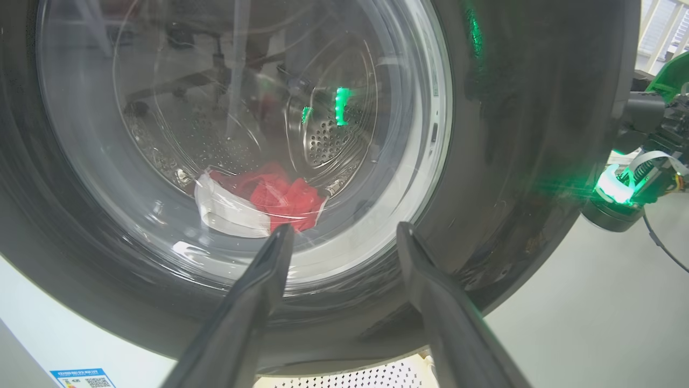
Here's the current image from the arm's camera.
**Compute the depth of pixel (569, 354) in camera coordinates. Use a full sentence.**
From the look of it, pixel (569, 354) is 55.2 cm from the camera.

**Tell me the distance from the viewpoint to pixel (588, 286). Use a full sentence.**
Along the camera's viewing axis, pixel (588, 286) is 75.4 cm out.

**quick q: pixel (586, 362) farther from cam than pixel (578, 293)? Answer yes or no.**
No

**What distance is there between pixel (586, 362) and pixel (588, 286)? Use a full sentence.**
The distance from pixel (586, 362) to pixel (588, 286) is 30.3 cm.

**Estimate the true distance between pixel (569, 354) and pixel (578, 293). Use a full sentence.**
A string stretched from pixel (569, 354) to pixel (578, 293) would measure 24.6 cm.

